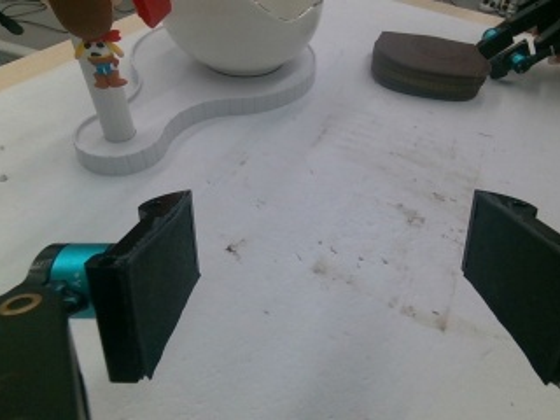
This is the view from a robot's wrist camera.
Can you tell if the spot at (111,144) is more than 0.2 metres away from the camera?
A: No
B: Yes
B
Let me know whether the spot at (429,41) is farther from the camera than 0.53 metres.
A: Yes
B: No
B
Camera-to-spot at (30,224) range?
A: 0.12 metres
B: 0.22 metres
B
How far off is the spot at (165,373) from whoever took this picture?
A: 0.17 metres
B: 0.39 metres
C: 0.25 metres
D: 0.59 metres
A
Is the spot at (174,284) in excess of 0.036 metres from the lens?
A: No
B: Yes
B
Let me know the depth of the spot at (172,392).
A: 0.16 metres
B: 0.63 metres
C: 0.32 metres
A
